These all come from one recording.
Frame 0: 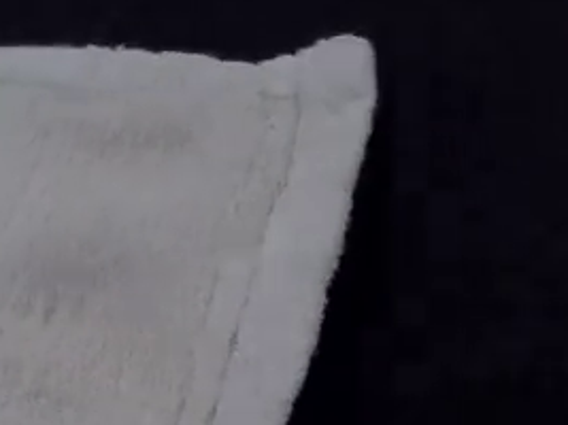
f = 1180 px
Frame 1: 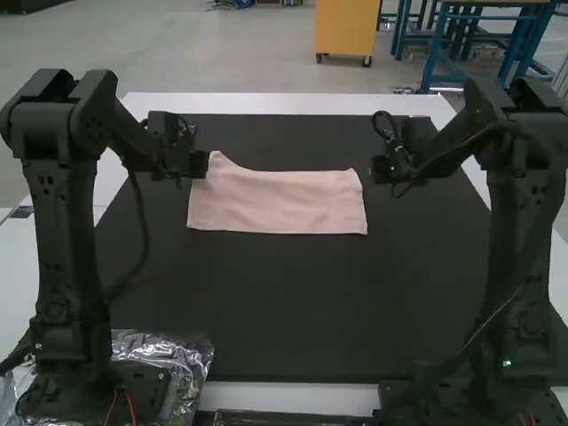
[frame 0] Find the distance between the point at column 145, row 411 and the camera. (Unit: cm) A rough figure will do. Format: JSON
{"value_cm": 19}

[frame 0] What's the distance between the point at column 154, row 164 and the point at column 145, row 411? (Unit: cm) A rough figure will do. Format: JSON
{"value_cm": 5}

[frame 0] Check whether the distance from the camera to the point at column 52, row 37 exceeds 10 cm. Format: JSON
{"value": true}

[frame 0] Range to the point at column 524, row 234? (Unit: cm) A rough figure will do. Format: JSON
{"value_cm": 19}

